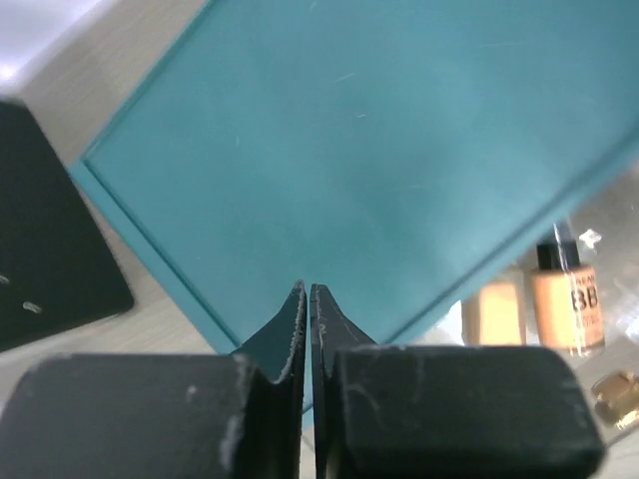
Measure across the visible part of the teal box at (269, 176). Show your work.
Physical span ≈ 32.0 cm
Opposite edges: (74, 176), (614, 176)
Span in pixels = 614 - 74 = 540 px
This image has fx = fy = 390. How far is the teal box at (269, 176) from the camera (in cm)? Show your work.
Distance from the camera = focal length · physical span / span in pixels = 390 · 32.0 / 540 = 23.1 cm
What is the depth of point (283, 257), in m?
0.235
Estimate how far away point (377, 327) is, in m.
0.223
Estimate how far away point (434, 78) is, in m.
0.209
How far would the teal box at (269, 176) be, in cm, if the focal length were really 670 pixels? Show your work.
Distance from the camera = focal length · physical span / span in pixels = 670 · 32.0 / 540 = 39.7 cm
